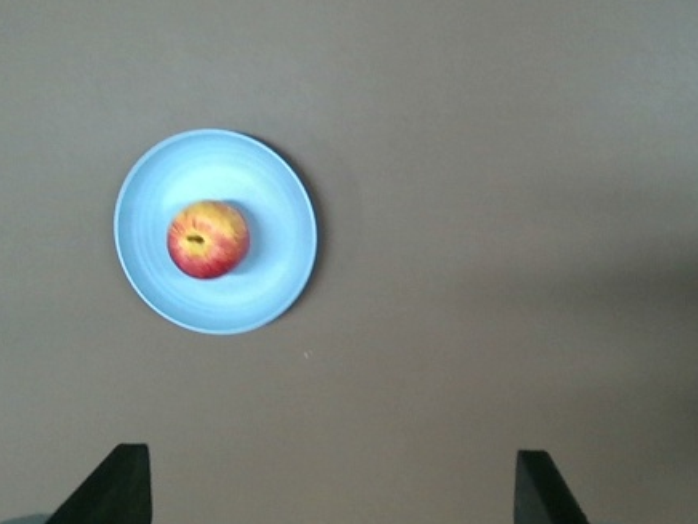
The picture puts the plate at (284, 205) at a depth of sixty centimetres.
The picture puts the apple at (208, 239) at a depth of fifty-seven centimetres.
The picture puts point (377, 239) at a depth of sixty-one centimetres.
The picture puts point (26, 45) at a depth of sixty-one centimetres.
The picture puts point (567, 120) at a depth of fifty-seven centimetres.
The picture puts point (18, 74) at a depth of sixty-two centimetres.
